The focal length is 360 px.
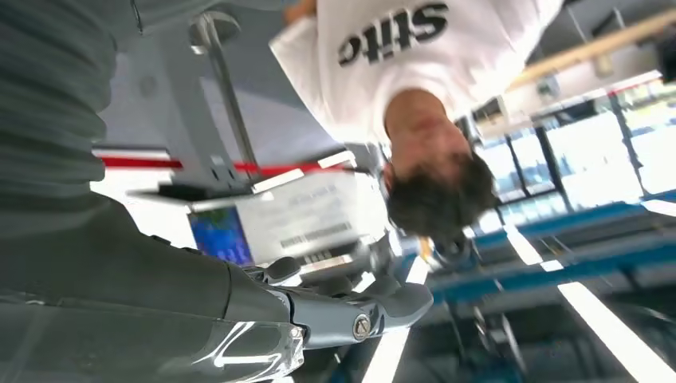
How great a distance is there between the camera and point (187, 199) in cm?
127.7

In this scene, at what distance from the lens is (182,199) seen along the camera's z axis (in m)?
1.275
